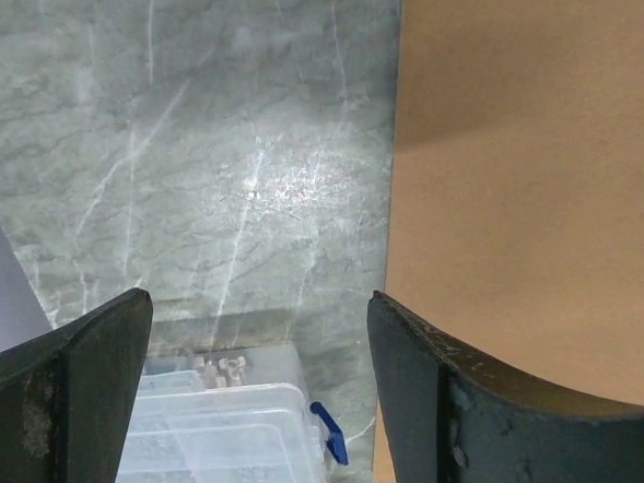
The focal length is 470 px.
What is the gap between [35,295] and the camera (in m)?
0.234

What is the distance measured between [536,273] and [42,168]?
230mm

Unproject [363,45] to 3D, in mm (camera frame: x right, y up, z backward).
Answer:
(15, 72, -175)

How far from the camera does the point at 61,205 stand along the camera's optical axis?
0.679ft

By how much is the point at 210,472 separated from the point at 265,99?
0.190 metres

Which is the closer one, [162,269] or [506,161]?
[506,161]

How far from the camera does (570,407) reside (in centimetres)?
6.5

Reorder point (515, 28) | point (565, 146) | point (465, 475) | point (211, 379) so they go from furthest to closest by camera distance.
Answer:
point (211, 379), point (565, 146), point (515, 28), point (465, 475)

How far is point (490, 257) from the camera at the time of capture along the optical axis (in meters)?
0.224

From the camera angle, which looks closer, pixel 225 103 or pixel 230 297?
pixel 225 103

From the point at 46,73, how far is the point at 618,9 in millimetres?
211

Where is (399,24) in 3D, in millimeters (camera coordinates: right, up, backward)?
(27, 78, -171)

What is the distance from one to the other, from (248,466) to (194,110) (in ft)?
0.576

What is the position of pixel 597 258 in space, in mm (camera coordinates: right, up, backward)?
(124, -8, -225)

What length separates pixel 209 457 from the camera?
9.24 inches

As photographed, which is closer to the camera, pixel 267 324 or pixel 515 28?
pixel 515 28

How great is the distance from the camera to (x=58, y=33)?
169 millimetres

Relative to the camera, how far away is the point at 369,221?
0.701ft

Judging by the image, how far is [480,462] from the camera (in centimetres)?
7.0

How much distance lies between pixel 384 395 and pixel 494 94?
0.123 metres

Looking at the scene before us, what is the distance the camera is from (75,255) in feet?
0.725

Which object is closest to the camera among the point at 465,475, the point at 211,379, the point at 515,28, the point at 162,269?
the point at 465,475

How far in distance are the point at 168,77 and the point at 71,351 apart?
0.125m
